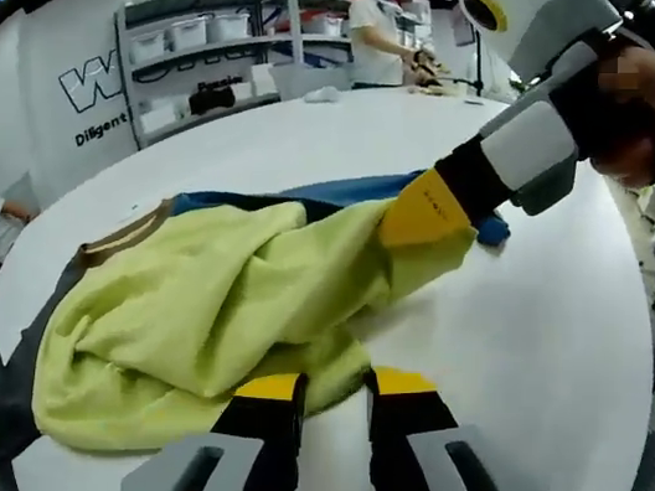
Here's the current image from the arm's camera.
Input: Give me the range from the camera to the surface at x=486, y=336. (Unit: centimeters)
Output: 12.5 centimeters
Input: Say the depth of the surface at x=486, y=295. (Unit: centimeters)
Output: 14.9 centimeters
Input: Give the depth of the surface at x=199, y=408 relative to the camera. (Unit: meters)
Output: 0.097 meters
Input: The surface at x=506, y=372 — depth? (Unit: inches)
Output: 4.2 inches
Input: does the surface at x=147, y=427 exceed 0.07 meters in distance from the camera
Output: Yes
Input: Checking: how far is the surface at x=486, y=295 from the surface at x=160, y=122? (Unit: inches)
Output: 81.3 inches
